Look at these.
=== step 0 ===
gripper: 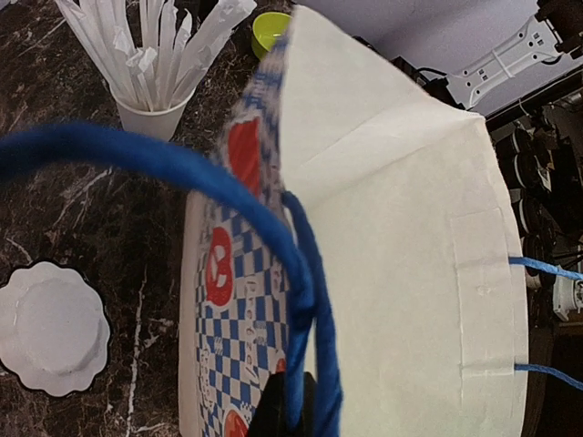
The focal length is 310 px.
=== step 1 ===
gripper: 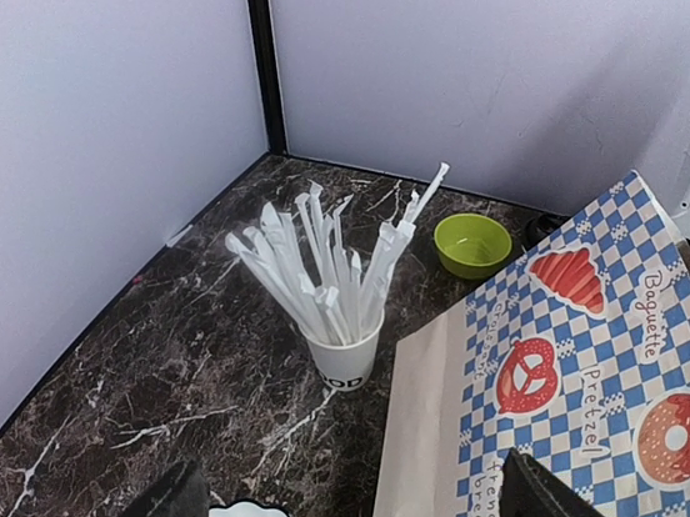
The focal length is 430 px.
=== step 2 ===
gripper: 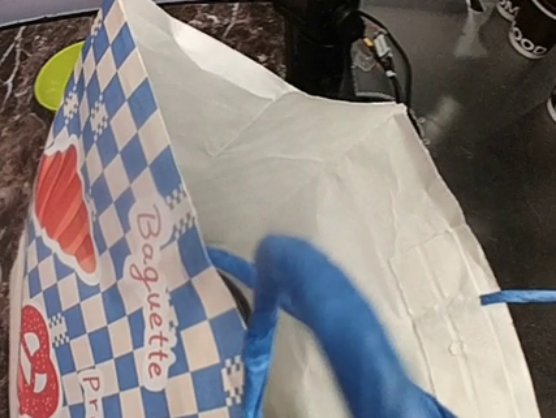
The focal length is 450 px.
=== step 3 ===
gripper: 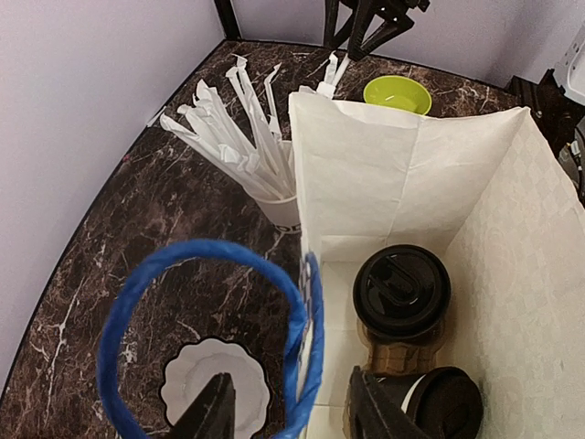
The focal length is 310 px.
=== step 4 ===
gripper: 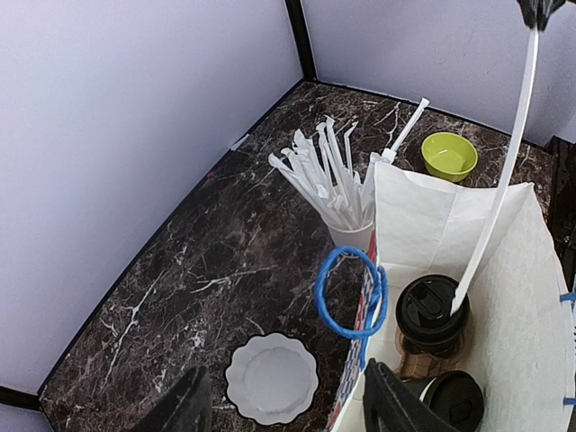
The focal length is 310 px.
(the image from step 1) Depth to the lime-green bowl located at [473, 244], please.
24.9 in
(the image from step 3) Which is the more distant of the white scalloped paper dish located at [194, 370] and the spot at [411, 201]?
the white scalloped paper dish located at [194, 370]
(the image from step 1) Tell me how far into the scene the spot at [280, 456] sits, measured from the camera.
16.9 in
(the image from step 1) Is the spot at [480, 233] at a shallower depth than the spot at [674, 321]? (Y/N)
N
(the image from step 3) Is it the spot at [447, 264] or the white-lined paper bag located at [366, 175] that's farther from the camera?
the spot at [447, 264]
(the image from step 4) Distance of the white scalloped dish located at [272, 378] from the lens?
16.4 in
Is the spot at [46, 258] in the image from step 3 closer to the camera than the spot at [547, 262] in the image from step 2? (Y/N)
N
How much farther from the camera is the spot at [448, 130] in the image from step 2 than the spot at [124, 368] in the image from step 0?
7.7 in
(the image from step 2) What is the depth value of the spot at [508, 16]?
22.5 in
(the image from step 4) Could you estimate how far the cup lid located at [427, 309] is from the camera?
12.2 in
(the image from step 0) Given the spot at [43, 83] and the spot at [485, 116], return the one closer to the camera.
the spot at [43, 83]
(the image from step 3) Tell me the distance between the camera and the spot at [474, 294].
9.5 in
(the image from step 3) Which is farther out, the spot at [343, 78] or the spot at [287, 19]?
the spot at [287, 19]
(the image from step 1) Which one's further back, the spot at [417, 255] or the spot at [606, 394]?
the spot at [417, 255]
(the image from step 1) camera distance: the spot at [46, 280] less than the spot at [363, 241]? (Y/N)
Y
